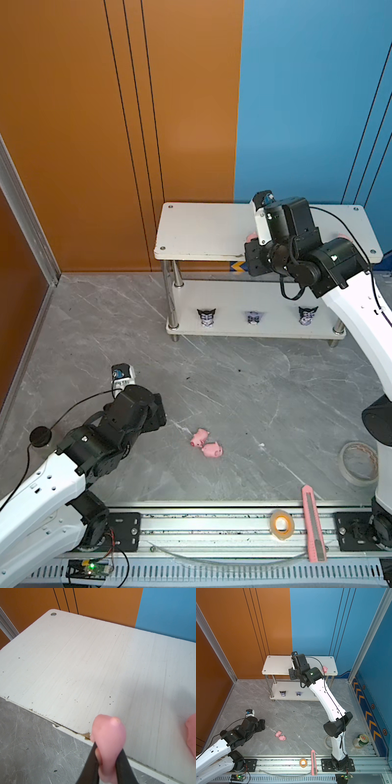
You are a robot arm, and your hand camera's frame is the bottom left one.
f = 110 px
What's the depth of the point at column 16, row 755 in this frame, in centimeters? Approx. 44 centimeters.
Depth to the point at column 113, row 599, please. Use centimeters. Approx. 30 centimeters.
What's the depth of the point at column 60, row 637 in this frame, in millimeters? Approx. 206 millimeters.
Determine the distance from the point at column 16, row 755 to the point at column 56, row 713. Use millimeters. Approx. 447 millimeters.
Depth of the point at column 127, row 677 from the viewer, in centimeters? Approx. 15 centimeters.
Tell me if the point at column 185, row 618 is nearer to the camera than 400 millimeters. Yes.
